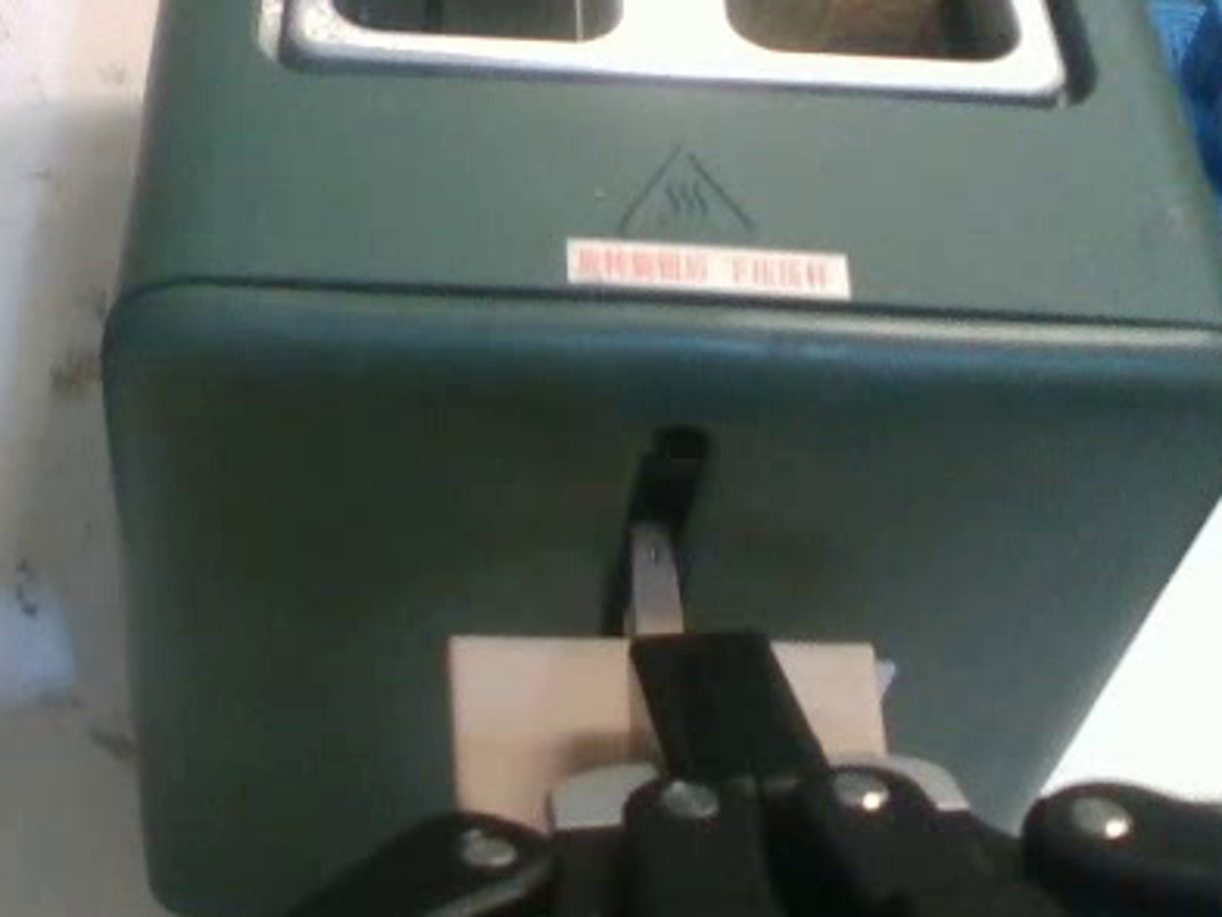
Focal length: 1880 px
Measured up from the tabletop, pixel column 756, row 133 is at 15.6 cm.
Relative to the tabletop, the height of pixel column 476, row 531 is 12.2 cm.
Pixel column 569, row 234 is 15.6 cm above the tabletop.
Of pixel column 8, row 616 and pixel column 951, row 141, pixel column 8, row 616 is lower.
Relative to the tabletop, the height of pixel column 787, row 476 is 13.6 cm.
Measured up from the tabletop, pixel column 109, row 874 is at 0.0 cm.
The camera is 30.1 cm above the tabletop.
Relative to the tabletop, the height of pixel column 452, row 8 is 6.6 cm.
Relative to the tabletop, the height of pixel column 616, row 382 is 15.0 cm.
